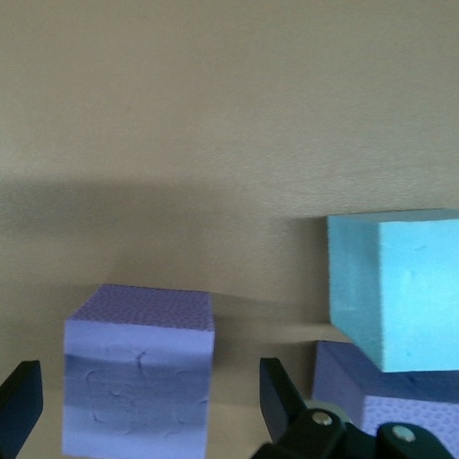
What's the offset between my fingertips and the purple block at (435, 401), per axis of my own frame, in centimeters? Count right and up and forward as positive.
[11.5, -0.6, -1.9]
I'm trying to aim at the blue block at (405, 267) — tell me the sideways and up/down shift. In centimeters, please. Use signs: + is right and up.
[9.9, 4.8]
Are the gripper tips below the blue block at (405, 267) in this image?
yes
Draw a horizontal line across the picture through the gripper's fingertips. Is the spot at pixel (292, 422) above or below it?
below
